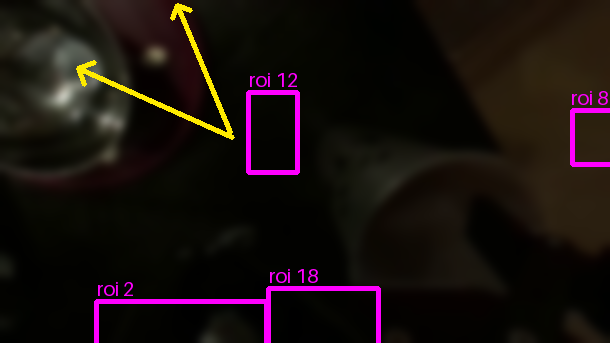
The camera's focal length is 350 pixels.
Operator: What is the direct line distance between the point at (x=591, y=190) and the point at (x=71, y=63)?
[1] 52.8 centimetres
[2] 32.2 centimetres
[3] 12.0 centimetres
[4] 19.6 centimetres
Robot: [1] 52.8 centimetres
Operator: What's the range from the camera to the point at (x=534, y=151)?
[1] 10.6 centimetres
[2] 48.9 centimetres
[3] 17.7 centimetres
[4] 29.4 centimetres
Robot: [2] 48.9 centimetres
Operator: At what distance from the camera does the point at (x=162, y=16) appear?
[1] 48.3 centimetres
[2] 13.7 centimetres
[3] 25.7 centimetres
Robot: [3] 25.7 centimetres
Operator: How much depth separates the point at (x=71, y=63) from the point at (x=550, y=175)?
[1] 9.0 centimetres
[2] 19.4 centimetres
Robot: [2] 19.4 centimetres
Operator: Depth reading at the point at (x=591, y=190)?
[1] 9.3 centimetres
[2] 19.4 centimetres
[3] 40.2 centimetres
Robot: [3] 40.2 centimetres
